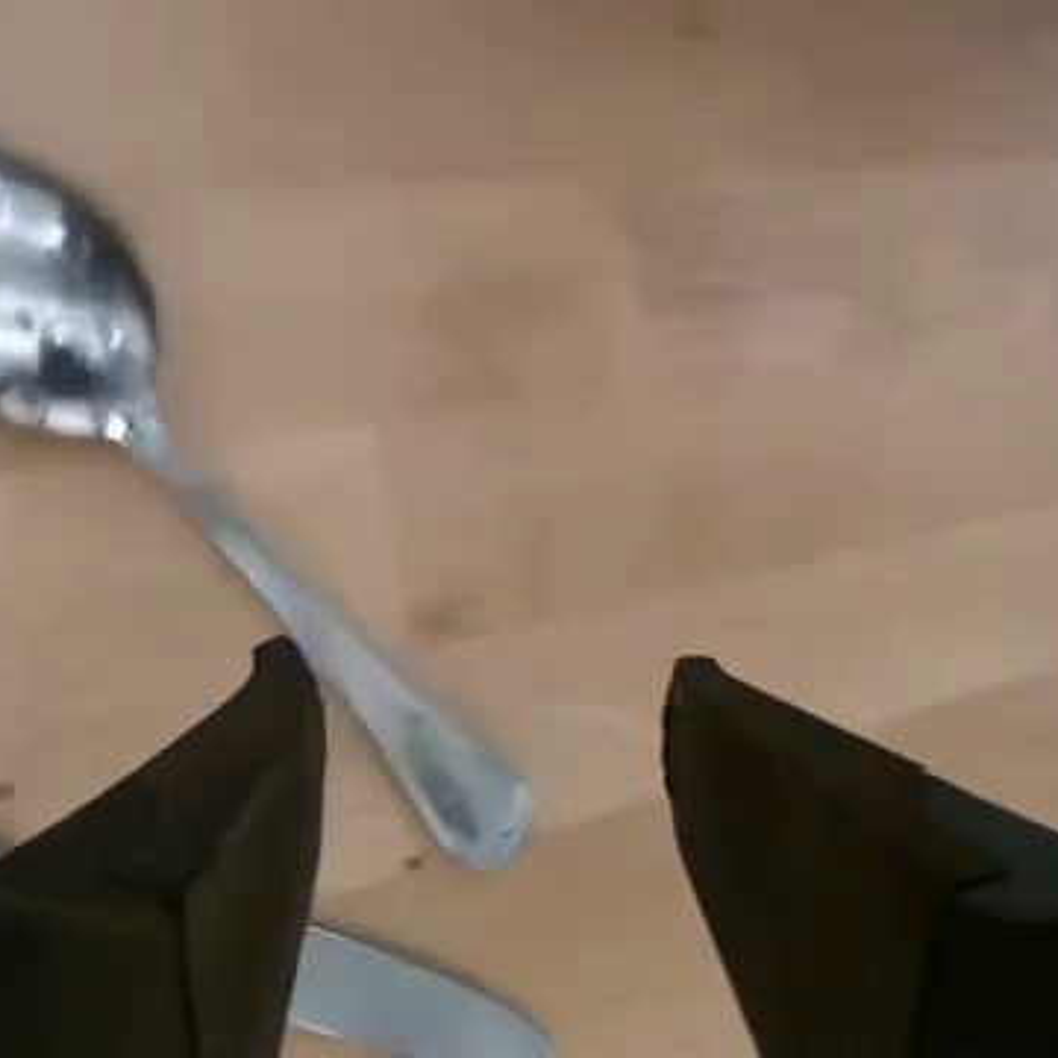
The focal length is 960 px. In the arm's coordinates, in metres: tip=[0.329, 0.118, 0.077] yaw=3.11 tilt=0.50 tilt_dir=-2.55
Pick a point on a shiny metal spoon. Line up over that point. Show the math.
Shiny metal spoon: pixel (157, 442)
Going straight down, the gripper lands at: (280, 613)
Error right in the image: about -0.023 m
Error up in the image: about 0.032 m
Image right, in the arm's axes = (cos(yaw), sin(yaw)) = (cos(3.11), sin(3.11)) = (-1.000, 0.032)
Image up, in the arm's axes = (-sin(yaw), cos(yaw)) = (-0.032, -1.000)
Move = error right * image right + error up * image up = -0.023 * (-1.000, 0.032) + 0.032 * (-0.032, -1.000) = (0.022, -0.033) m
Target = tip + move = (0.329, 0.118) + (0.022, -0.033) = (0.351, 0.085) m
Distance to move = sqrt(0.022^2 + (-0.033)^2) = 0.040 m
Lined up to begin with (within 0.02 m)? 0.040 >= 0.02, so no
